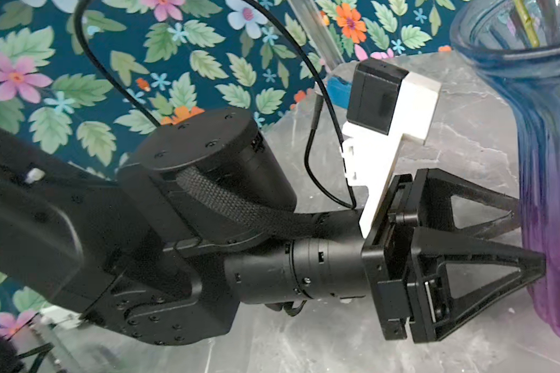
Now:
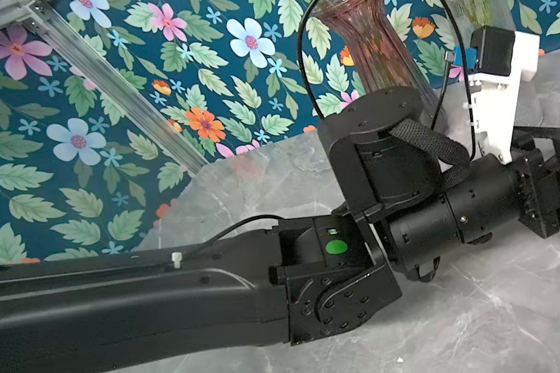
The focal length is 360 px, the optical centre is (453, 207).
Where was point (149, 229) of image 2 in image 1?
[286, 110]
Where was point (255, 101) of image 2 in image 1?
[401, 8]
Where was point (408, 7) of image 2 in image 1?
out of view
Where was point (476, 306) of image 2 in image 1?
out of view
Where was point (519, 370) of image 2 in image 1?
out of view
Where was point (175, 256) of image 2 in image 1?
moved
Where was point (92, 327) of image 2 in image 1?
moved
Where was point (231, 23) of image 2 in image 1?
out of view
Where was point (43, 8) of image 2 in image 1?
out of view
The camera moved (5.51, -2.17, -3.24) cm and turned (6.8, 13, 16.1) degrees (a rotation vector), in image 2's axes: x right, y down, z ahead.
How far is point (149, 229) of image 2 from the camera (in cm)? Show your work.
Same point in image 1: (286, 110)
Lens distortion: small, but non-square pixels can throw off triangulation
Estimated depth ~ 80.3 cm
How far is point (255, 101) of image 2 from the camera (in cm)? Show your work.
Same point in image 1: (401, 8)
Lens distortion: small, but non-square pixels can throw off triangulation
Estimated depth ~ 77.2 cm
